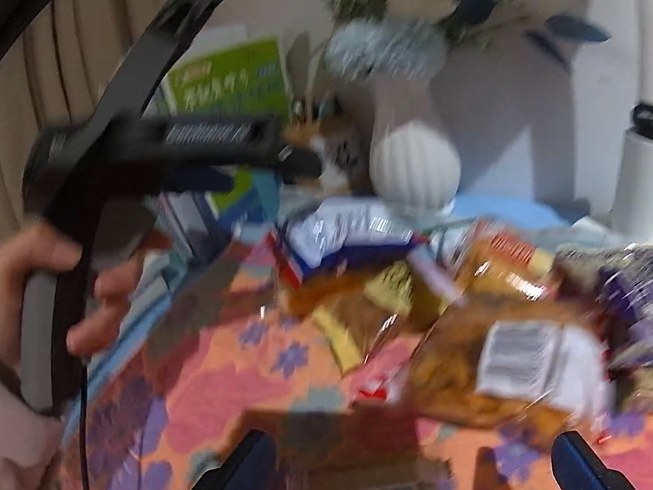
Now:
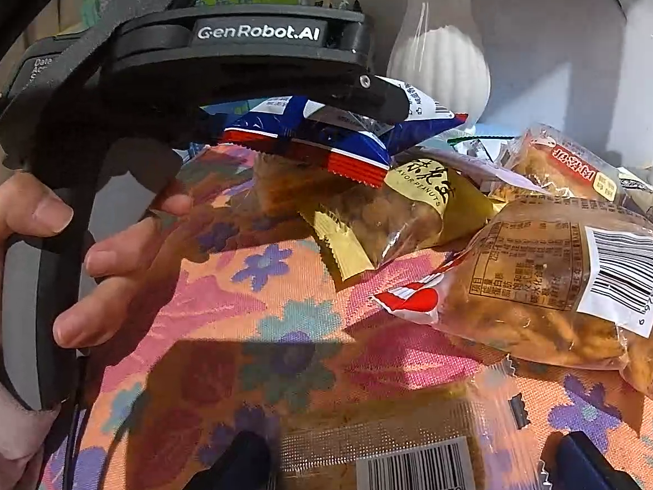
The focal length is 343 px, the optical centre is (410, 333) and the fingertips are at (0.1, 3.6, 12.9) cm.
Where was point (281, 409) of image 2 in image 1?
[308, 461]
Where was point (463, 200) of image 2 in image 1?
[425, 298]
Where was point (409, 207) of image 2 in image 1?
[385, 310]
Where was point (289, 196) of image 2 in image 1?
[302, 301]
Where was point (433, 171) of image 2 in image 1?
[402, 275]
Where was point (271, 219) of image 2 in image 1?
[292, 319]
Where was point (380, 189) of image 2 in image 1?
[364, 296]
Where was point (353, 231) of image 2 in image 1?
[349, 331]
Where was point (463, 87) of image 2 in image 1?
[434, 173]
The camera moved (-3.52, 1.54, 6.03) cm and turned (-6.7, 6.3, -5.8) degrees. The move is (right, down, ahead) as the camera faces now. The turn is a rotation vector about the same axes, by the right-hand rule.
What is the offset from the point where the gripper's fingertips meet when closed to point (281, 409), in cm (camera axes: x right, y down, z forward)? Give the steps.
Match in image 1: (308, 461)
Lens distortion: too large to triangulate
Depth by eye ~ 11.3 cm
Right of the camera ~ -4.6 cm
Down from the camera ~ 2.7 cm
Offset = (right, down, depth) - fingertips = (-4.6, 2.7, 11.3) - (0.1, 3.6, 12.9) = (-4.7, -0.9, -1.6) cm
Between the fingers? maybe
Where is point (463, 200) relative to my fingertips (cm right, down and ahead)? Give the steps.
Match in image 1: (425, 298)
Lens distortion: small
Corrected for the turn = (425, 298) rotated by (6.7, -6.3, 5.8) degrees = (393, 257)
Disparity in x = 393 - 463 = -70 px
Pixels from centre = 393 - 410 = -17 px
Depth = (focal length * move right - pixels from centre * move ahead) / disparity = (343 * (-3.52) - (-17) * 6.03) / (-70) = (-1207.36 - (-102.51)) / (-70) = -1104.85 / (-70) = 15.8 cm
Right of the camera ~ 2.6 cm
Down from the camera ~ -6.5 cm
Offset = (right, down, depth) - fingertips = (2.6, -6.5, 15.8) - (0.1, 3.6, 12.9) = (2.5, -10.1, 2.9) cm
Between the fingers? no
